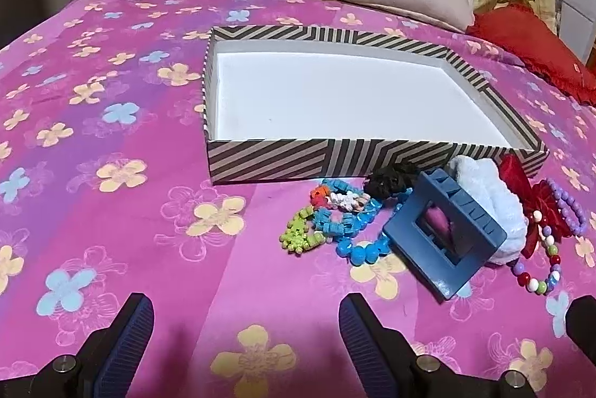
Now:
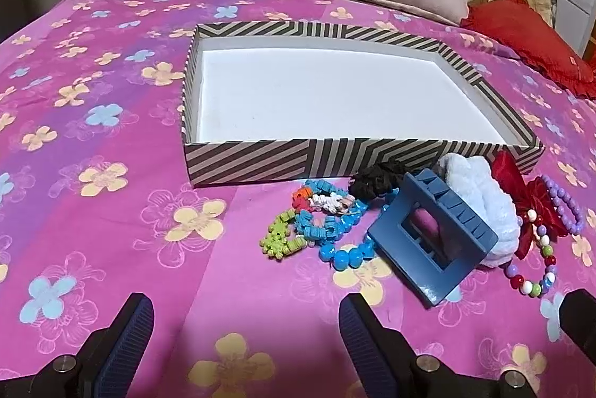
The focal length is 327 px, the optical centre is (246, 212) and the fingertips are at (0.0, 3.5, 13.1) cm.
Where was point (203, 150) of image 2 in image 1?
[224, 147]
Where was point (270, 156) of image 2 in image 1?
[289, 155]
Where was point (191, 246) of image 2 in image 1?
[212, 240]
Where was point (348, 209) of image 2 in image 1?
[364, 207]
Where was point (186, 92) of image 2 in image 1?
[205, 92]
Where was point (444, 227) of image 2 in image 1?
[455, 225]
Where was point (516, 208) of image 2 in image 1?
[523, 208]
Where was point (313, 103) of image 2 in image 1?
[327, 105]
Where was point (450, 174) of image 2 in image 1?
[460, 175]
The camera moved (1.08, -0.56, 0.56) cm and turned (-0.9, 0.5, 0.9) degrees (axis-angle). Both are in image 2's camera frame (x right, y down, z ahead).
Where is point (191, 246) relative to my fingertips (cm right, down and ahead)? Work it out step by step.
Match in image 1: (212, 240)
Lens distortion: small
Corrected for the turn = (212, 240) rotated by (0.9, -0.5, -0.9) degrees = (210, 235)
Disparity in x = 210 - 191 = 19 px
Pixels from centre = 210 - 246 = -36 px
Depth = (focal length · move right - pixels from centre · move ahead) / disparity = (327 · 1.08 - (-36) · 0.56) / 19 = (353.16 - (-20.16)) / 19 = 373.32 / 19 = 19.6 cm
Right of the camera = (x - centre x) · depth / focal length = (191 - 246) · 19.6 / 327 = -3.3 cm
Down from the camera = (y - centre y) · depth / focal length = (246 - 212) · 19.6 / 327 = 2.0 cm
Offset = (right, down, depth) - fingertips = (-3.3, 2.0, 19.6) - (0.0, 3.5, 13.1) = (-3.3, -1.5, 6.5) cm
Is that point where the fingertips would close? no
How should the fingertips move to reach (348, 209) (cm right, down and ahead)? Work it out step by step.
Match in image 1: (364, 207)
Lens distortion: too large to triangulate
Estimated depth ≈ 20.0 cm
Right of the camera ≈ 6.5 cm
Down from the camera ≈ -0.2 cm
Offset = (right, down, depth) - fingertips = (6.5, -0.2, 20.0) - (0.0, 3.5, 13.1) = (6.5, -3.7, 6.9) cm
Is that point where the fingertips would close? no
